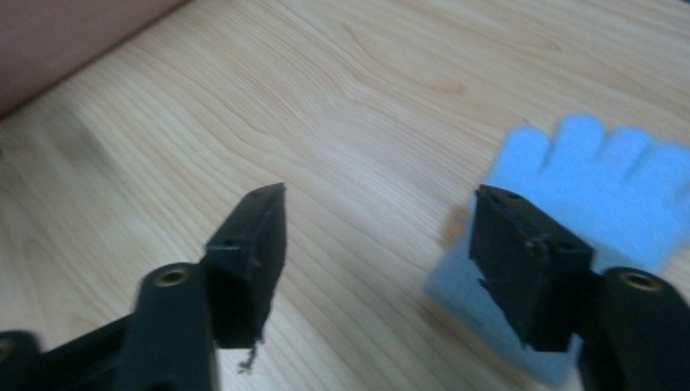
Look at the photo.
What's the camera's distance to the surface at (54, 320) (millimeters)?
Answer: 164 millimeters
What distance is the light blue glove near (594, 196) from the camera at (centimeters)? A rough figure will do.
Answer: 15 centimeters
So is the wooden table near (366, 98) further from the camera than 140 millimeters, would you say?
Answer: Yes
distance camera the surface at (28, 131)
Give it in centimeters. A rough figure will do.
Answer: 23 centimeters
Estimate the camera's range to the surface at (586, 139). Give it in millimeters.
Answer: 169 millimeters
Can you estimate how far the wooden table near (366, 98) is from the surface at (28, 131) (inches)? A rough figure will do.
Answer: 9 inches
